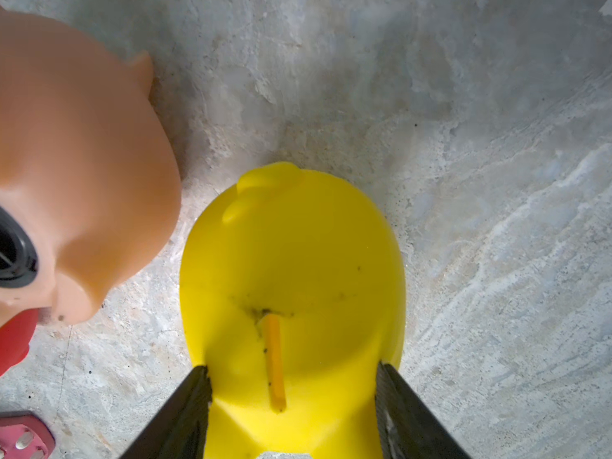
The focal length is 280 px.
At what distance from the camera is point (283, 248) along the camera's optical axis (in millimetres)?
90

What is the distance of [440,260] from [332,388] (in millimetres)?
127

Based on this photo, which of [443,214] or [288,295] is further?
[443,214]

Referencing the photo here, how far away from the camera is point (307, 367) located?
0.083 meters

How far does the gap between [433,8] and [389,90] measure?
0.127 ft

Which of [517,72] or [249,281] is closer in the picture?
[249,281]

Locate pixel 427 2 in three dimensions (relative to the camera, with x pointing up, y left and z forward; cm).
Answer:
(10.4, -5.9, 13.8)

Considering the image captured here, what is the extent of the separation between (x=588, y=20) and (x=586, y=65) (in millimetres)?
18

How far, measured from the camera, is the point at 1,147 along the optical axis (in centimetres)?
7.3

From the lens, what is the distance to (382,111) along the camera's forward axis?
0.156 meters

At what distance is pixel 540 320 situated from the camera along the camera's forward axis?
7.55 inches

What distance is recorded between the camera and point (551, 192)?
0.165 meters

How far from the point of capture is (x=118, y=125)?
10.2 cm

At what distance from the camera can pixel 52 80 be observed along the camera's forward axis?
0.277 feet

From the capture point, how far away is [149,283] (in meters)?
0.204

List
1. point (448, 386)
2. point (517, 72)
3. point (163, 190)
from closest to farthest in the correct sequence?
point (163, 190), point (517, 72), point (448, 386)

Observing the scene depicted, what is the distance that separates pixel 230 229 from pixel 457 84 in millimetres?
138

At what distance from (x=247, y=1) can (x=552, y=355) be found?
27.8 centimetres

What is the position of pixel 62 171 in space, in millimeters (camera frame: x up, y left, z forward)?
(18, 80, 85)

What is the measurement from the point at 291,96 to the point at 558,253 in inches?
7.04

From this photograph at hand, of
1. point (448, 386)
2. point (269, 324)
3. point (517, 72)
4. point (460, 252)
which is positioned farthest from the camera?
point (448, 386)

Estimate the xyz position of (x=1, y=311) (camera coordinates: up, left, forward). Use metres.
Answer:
(-0.031, 0.123, 0.104)

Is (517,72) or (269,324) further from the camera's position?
(517,72)
